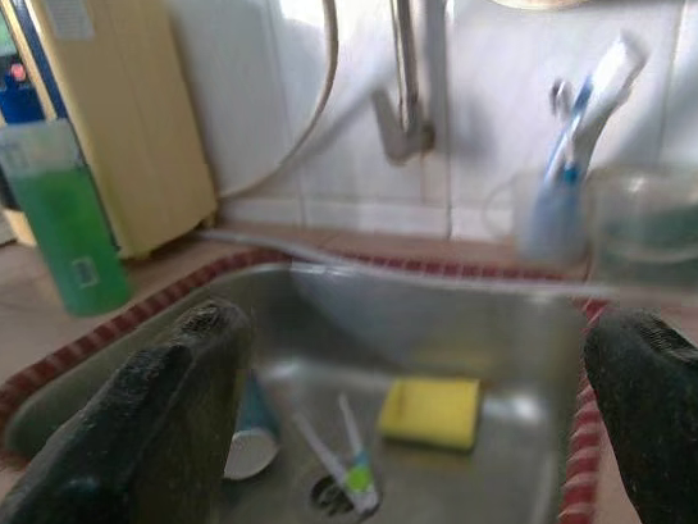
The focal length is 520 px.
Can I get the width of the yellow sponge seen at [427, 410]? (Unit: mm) 93 millimetres
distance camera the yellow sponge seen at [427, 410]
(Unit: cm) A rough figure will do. 51 centimetres
